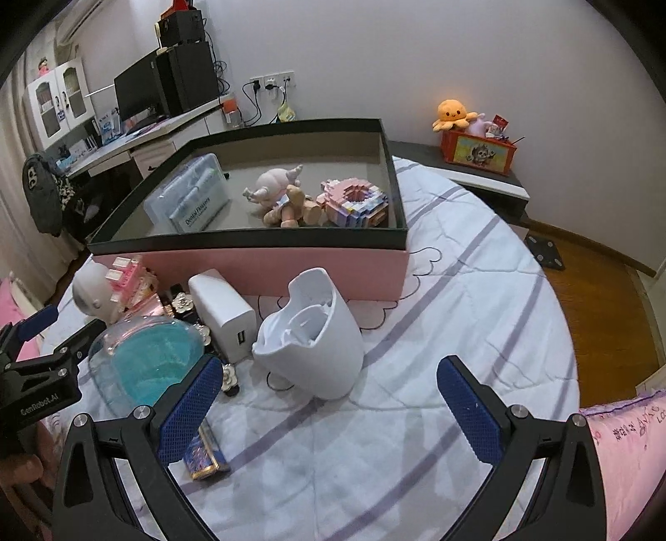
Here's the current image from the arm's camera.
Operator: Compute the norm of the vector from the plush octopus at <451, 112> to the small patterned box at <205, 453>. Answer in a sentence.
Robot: The estimated distance from the small patterned box at <205, 453> to the plush octopus at <451, 112> is 123.5 centimetres.
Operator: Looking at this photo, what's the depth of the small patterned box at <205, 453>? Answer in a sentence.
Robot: From where the picture was taken, the small patterned box at <205, 453> is about 10.5 centimetres away.
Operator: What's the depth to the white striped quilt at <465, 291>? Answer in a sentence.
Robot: The estimated depth of the white striped quilt at <465, 291> from the camera is 16.8 centimetres.
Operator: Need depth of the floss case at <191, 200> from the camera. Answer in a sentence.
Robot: The range from the camera to the floss case at <191, 200> is 21.2 centimetres.
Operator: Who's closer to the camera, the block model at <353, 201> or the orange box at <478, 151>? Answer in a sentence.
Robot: In this photo, of the block model at <353, 201> and the orange box at <478, 151>, the one closer to the camera is the block model.
